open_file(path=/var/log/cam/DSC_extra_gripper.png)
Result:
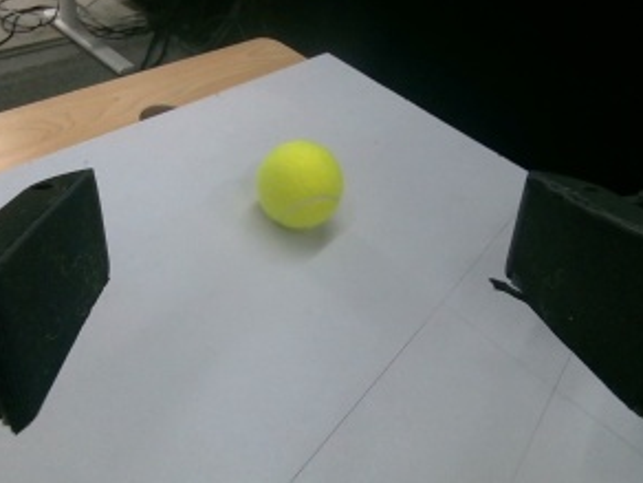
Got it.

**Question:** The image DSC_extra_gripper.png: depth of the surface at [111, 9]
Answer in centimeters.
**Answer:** 198.5 cm

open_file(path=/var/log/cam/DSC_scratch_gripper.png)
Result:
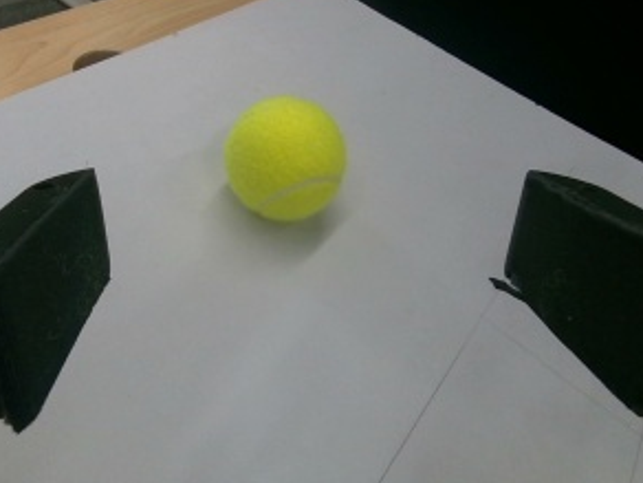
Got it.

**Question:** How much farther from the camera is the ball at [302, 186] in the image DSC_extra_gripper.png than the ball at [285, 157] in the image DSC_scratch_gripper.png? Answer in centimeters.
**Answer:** 10.7 cm

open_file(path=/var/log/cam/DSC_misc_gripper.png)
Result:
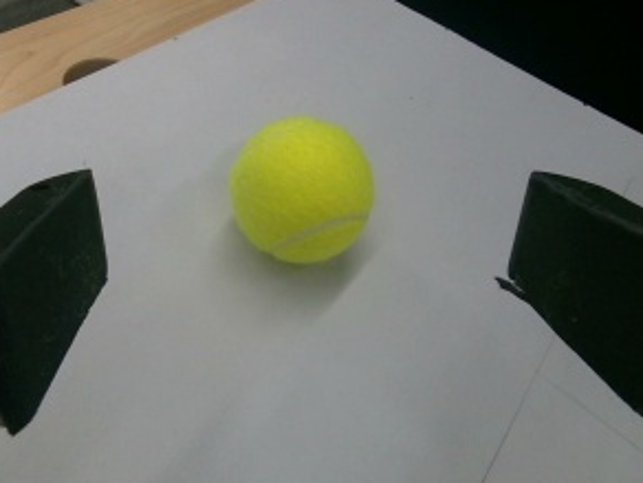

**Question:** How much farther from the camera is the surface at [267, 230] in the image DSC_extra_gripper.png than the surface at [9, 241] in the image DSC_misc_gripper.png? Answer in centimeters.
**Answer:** 30.8 cm

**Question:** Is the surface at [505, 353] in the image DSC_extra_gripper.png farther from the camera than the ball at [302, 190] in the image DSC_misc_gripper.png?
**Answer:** yep

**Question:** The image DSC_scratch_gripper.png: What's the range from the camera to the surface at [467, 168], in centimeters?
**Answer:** 35.7 cm

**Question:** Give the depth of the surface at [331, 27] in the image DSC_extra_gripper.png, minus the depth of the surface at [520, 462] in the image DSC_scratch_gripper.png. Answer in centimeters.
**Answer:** 114.8 cm

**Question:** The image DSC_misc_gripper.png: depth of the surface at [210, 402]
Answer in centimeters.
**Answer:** 18.9 cm

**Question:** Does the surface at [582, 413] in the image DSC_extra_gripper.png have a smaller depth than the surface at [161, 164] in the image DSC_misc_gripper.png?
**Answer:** nope

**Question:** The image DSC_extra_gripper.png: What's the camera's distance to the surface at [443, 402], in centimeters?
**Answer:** 31.1 cm

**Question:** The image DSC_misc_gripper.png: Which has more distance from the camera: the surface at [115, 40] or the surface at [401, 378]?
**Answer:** the surface at [115, 40]

